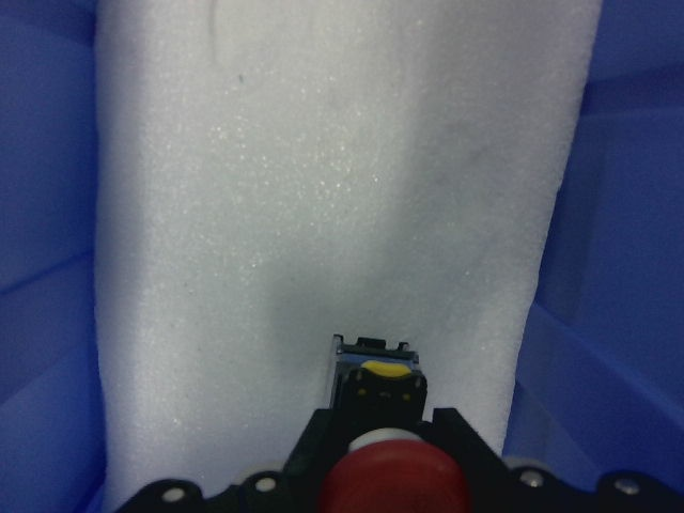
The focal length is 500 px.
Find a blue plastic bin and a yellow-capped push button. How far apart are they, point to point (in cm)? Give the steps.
Blue plastic bin: pixel (600, 403), depth ≈ 14.4 cm
Yellow-capped push button: pixel (383, 369), depth ≈ 15.3 cm
Offset across the image ≈ 6.3 cm
Depth offset = 15.3 - 14.4 = 0.9 cm
Distance = sqrt(offset across the image^2 + depth offset^2) = sqrt(6.3^2 + 0.9^2) = 6.4 cm
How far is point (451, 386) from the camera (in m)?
0.197
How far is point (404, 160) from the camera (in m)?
0.177
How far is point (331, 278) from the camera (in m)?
0.185
